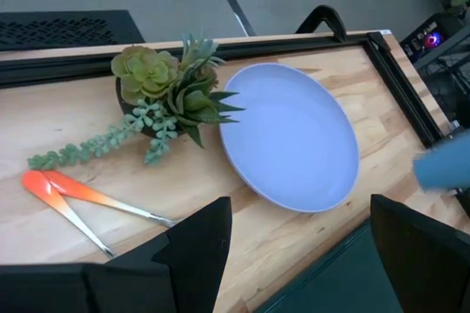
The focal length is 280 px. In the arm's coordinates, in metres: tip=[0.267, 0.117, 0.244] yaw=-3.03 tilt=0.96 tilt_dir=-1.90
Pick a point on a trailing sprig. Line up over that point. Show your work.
Trailing sprig: pixel (89, 143)
Spot straight below the gripper: (162, 271)
Error right in the image ~ -0.102 m
Error up in the image ~ 0.123 m
Image right, in the arm's axes = (cos(yaw), sin(yaw)) = (cos(-3.03), sin(-3.03)) = (-0.994, -0.111)
Image up, in the arm's axes = (-sin(yaw), cos(yaw)) = (0.111, -0.994)
Move = error right * image right + error up * image up = -0.102 * (-0.994, -0.111) + 0.123 * (0.111, -0.994) = (0.115, -0.111) m
Target = tip + move = (0.267, 0.117) + (0.115, -0.111) = (0.382, 0.006) m
Length of the move = sqrt(0.115**2 + (-0.111)**2) = 0.160 m
Lined up already (within 0.02 m)? 0.160 >= 0.02, so no
